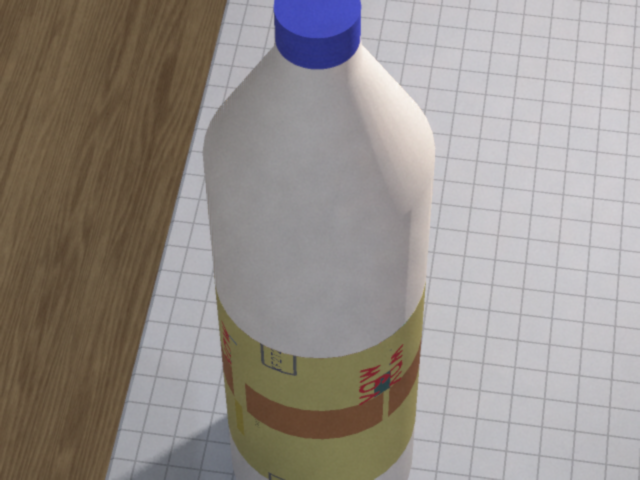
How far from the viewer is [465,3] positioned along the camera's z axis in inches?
40.27

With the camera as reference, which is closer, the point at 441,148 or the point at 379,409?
the point at 379,409

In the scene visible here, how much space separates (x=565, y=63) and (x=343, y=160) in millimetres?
402

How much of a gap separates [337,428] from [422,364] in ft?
0.465

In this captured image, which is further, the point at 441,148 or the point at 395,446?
the point at 441,148

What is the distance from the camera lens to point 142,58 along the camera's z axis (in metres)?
1.967

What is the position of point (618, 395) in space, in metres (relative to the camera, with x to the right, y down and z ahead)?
(0.148, 0.077, 0.866)

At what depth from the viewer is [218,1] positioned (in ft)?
6.621

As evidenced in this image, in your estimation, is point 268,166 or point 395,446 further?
point 395,446

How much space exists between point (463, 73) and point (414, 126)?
1.153ft

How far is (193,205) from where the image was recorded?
0.937 m

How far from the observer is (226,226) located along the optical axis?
654 millimetres

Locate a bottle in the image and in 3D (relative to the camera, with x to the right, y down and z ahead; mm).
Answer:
[320, 253], at (0, 5, 639)

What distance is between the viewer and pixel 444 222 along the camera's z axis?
3.049 ft

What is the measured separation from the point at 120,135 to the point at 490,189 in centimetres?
101.2

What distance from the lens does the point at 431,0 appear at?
1.024 metres

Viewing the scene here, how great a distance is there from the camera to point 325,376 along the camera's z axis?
709mm

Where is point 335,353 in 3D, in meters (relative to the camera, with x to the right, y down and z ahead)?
(0.006, 0.045, 0.695)
